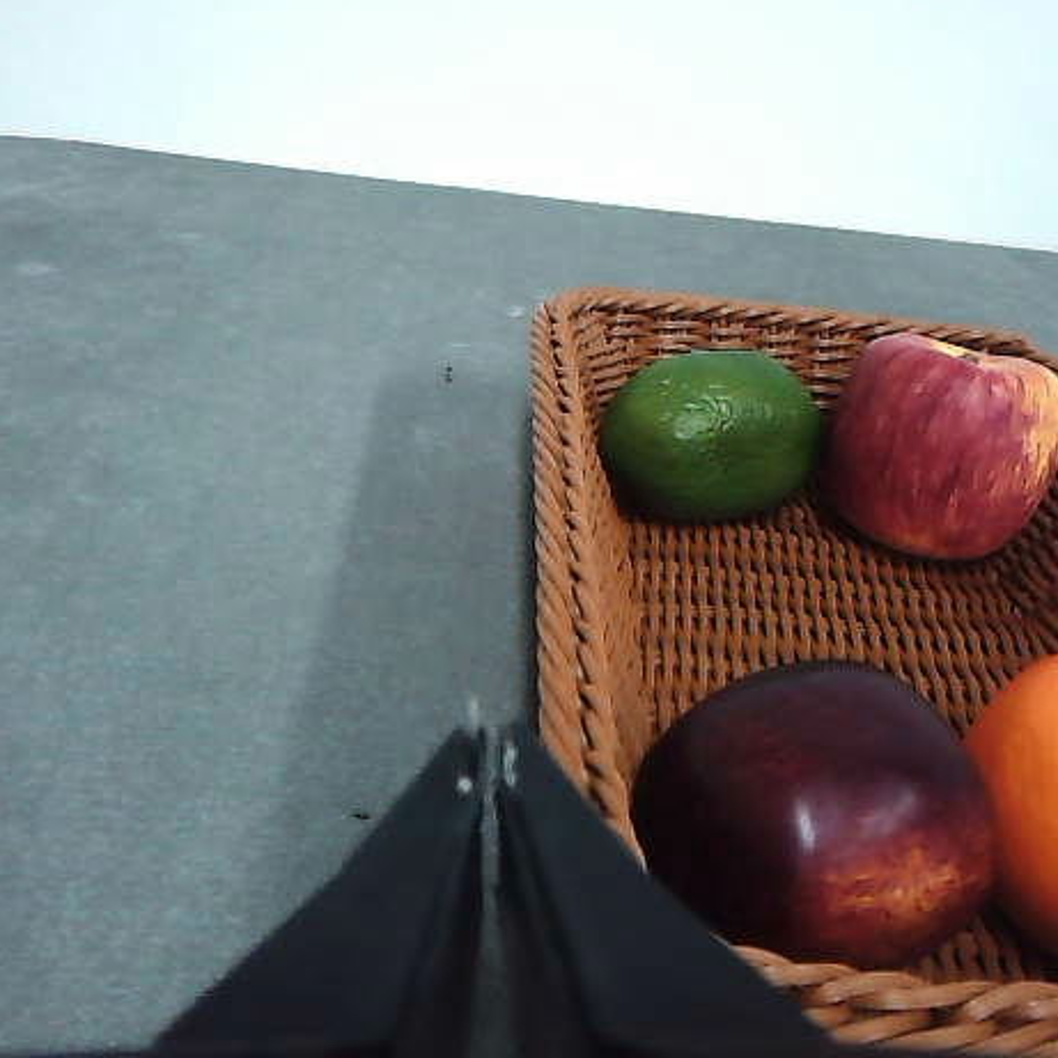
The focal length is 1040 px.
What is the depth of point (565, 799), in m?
0.104
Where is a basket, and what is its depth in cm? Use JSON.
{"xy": [657, 611], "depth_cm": 32.2}
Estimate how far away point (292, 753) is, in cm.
27.4
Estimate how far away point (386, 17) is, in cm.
65.3
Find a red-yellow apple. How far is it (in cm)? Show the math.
Position in the image: (946, 432)
Edges: (918, 554), (966, 348)
Size in pixels = sqrt((966 - 918)^2 + (554 - 348)^2) = 212 px
Real size: about 6.8 cm
Distance from the camera = focal length * real size / size in pixels = 1040 * 6.8 / 212 = 33.4 cm
